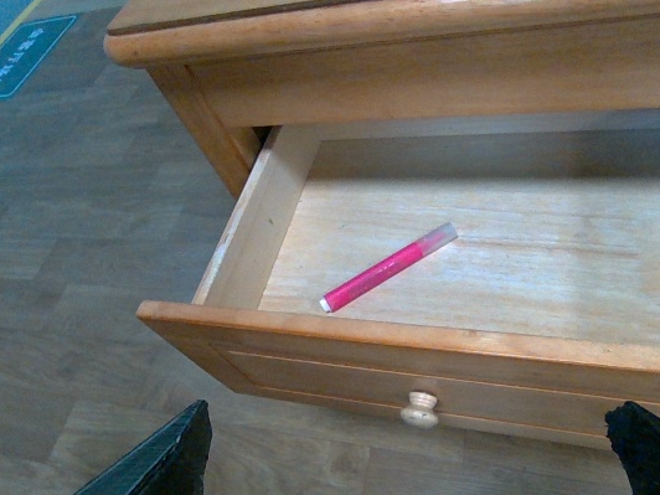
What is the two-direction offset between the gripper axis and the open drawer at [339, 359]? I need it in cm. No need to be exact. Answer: Left: 2 cm, down: 11 cm
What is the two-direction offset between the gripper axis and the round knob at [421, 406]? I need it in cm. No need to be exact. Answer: Right: 3 cm, down: 14 cm
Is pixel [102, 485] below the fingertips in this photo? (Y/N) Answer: Y
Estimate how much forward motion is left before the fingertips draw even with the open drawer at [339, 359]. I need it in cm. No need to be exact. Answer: 17 cm
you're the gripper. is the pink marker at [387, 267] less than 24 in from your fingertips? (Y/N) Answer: Y
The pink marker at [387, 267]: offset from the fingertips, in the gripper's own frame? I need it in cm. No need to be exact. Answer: Right: 1 cm, down: 11 cm, forward: 29 cm
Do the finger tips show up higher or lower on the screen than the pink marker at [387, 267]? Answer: Lower
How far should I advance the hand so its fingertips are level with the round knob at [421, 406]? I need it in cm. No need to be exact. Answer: 16 cm
